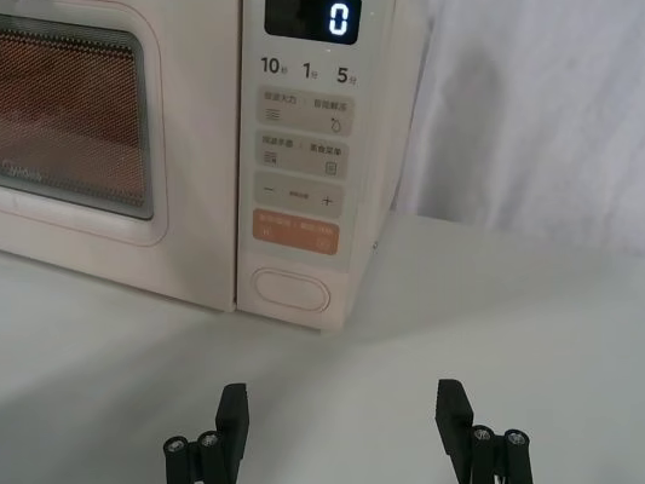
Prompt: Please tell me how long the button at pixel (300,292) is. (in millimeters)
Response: Approximately 56 mm.

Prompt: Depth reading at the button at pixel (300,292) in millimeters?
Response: Approximately 336 mm.

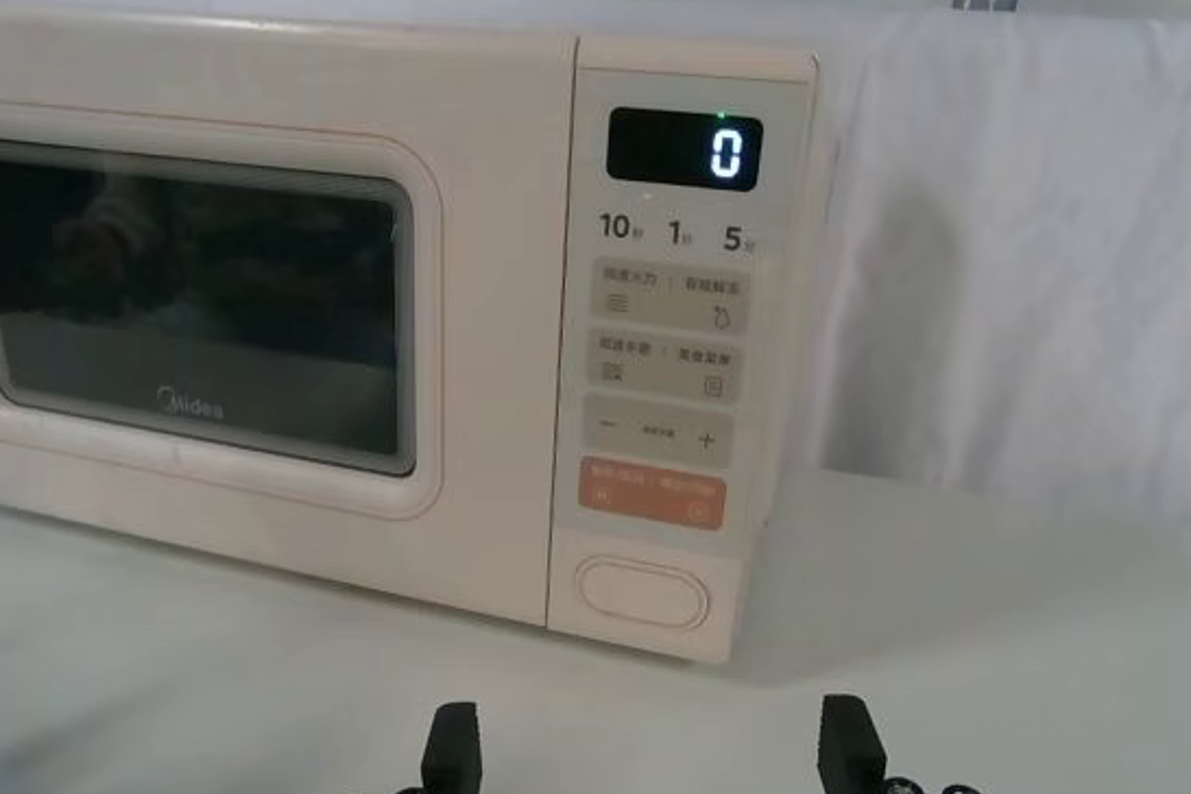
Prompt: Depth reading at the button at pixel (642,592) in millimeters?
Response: Approximately 361 mm.

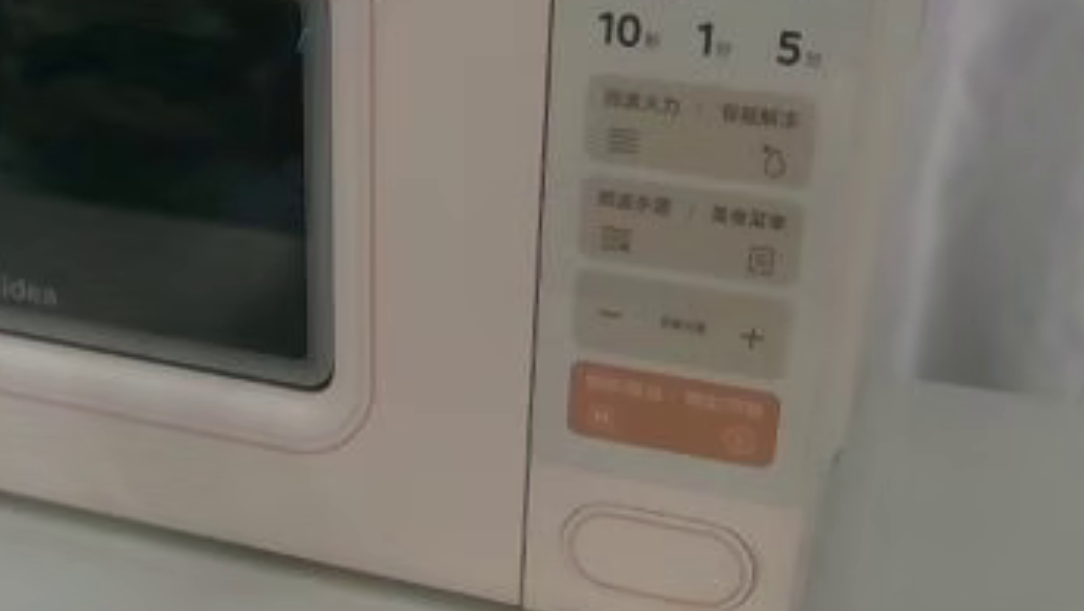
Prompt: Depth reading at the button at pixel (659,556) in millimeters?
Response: Approximately 361 mm.

